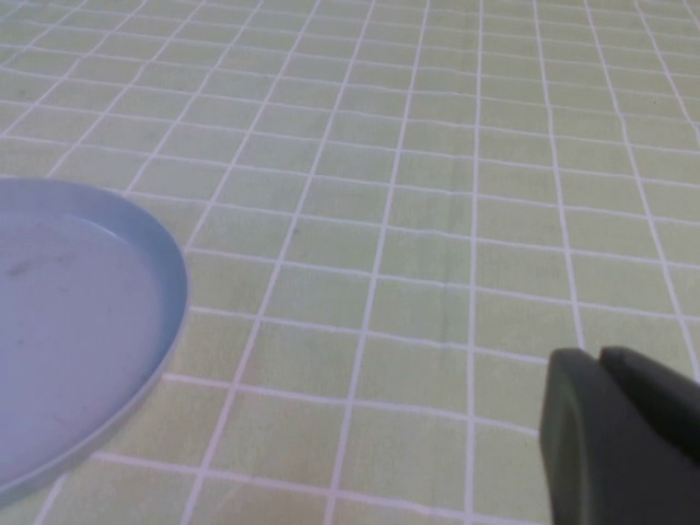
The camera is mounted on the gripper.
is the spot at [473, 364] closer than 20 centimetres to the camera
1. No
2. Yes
1.
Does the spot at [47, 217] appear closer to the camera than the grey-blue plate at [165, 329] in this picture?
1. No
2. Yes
1.
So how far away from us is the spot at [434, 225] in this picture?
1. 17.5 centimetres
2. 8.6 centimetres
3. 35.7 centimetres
3.
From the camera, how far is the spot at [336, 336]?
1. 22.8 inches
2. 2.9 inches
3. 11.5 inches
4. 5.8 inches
3.
